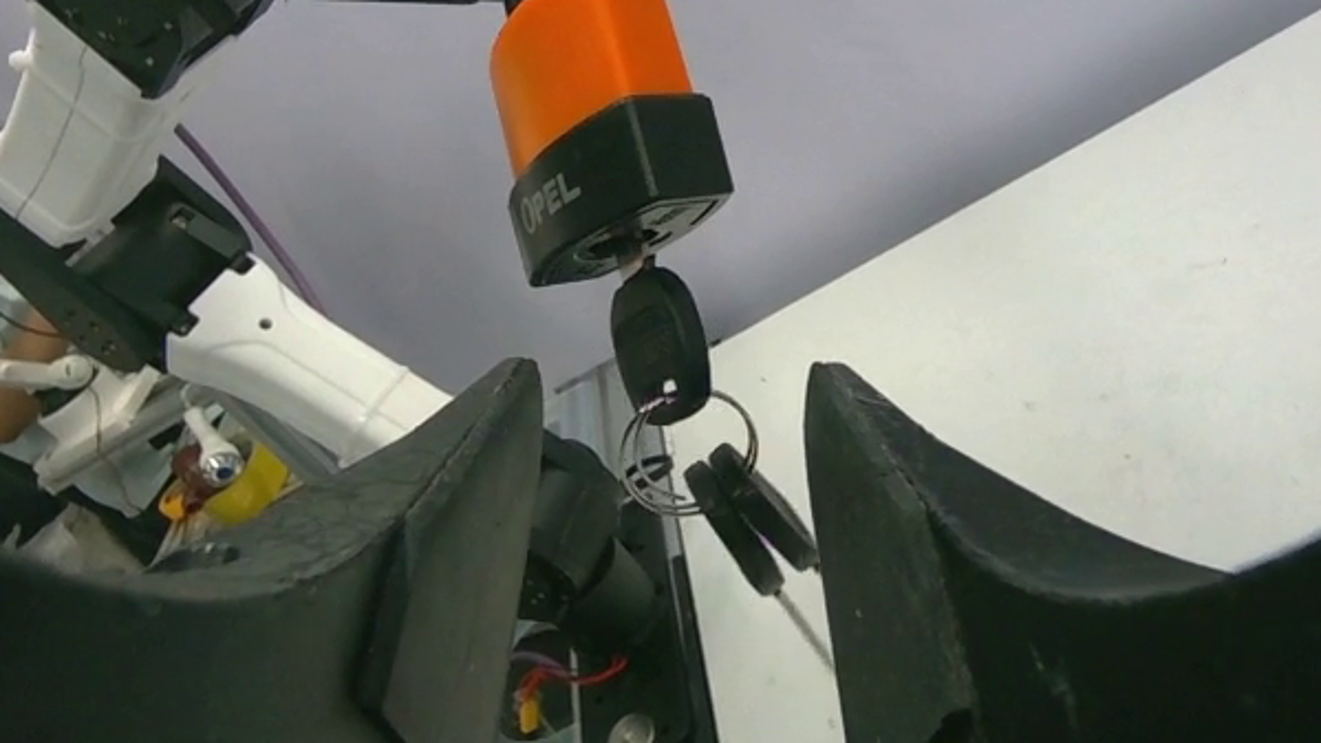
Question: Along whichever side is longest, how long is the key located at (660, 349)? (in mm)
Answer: approximately 23 millimeters

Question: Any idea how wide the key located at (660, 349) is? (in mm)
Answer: approximately 14 millimeters

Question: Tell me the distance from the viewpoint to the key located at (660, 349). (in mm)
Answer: approximately 144 millimeters

